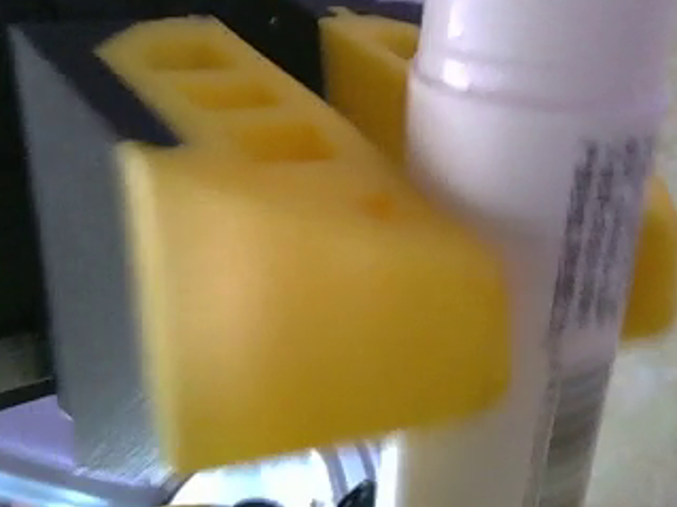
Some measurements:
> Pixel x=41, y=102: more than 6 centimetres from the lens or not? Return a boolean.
true
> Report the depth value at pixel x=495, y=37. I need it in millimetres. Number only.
69
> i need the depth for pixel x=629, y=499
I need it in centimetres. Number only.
42.9
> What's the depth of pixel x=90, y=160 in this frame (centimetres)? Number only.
8.5
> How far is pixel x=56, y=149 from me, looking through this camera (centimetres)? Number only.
9.4
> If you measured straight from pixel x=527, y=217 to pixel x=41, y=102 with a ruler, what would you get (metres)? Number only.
0.057
